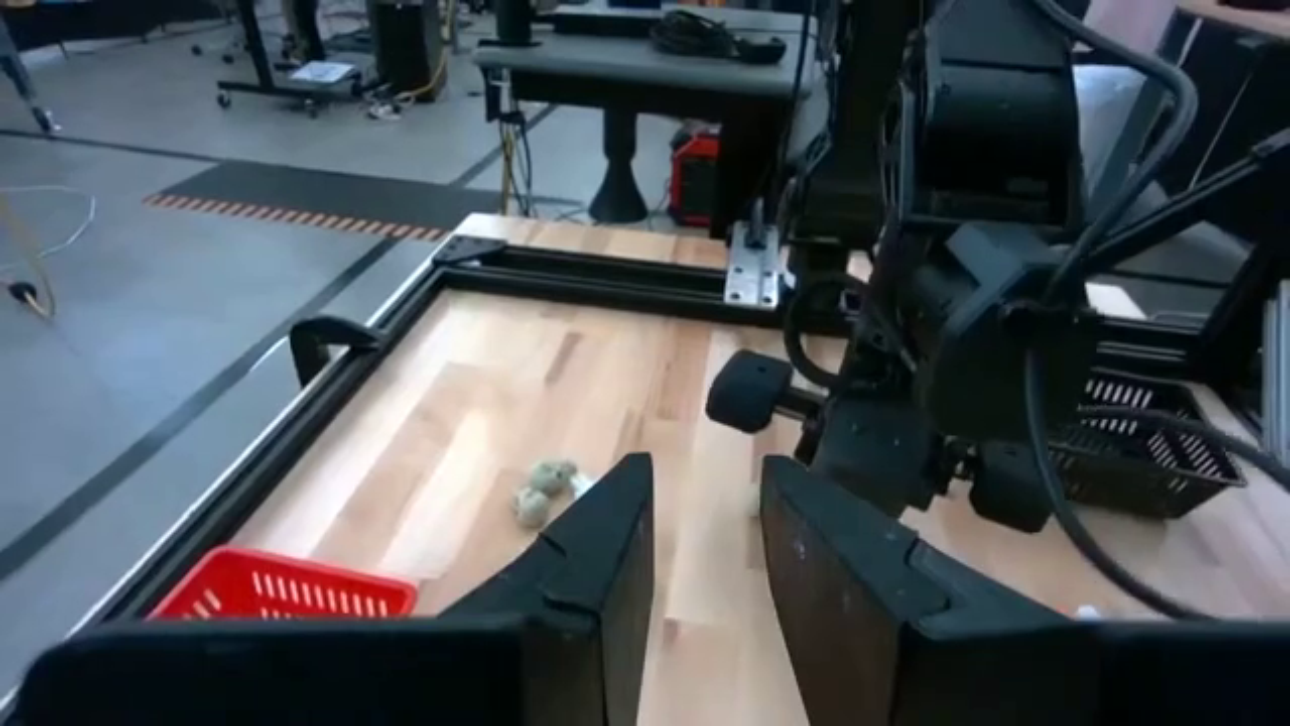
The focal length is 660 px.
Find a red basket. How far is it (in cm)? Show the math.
Position in the image: (244, 583)
Edges: (182, 582), (400, 582)
Size in pixels = 400 − 182 = 218 px
Actual size ≈ 10.3 cm
Depth = focal length × actual size ÷ size in pixels = 660 × 10.3 ÷ 218 = 31.2 cm
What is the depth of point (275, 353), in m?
1.936
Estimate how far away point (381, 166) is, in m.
3.156
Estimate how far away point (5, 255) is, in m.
2.309
